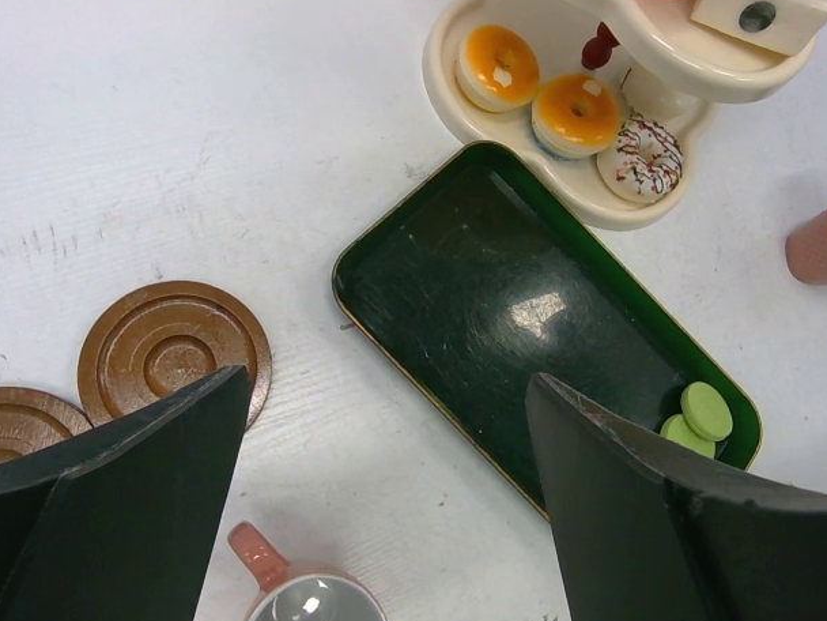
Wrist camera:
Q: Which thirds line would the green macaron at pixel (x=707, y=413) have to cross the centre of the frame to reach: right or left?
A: Left.
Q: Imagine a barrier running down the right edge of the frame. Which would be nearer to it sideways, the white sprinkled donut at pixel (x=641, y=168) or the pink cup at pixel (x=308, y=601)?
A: The white sprinkled donut.
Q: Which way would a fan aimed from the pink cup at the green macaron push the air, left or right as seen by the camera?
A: Right.
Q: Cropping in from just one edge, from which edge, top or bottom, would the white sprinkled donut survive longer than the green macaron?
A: Bottom.
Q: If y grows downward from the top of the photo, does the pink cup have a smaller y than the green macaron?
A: No.
